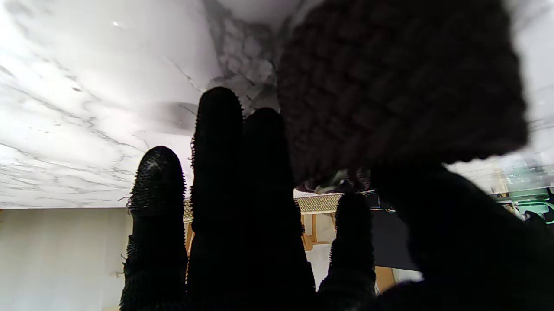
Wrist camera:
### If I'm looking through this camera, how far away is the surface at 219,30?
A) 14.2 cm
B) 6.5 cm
B) 6.5 cm

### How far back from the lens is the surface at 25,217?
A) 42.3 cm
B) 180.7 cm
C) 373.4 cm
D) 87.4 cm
A) 42.3 cm

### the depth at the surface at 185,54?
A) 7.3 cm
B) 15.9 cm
A) 7.3 cm

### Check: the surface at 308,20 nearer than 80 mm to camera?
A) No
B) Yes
B) Yes

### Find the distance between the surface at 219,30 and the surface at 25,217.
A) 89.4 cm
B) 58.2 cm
B) 58.2 cm

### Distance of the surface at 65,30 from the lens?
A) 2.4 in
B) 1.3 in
A) 2.4 in

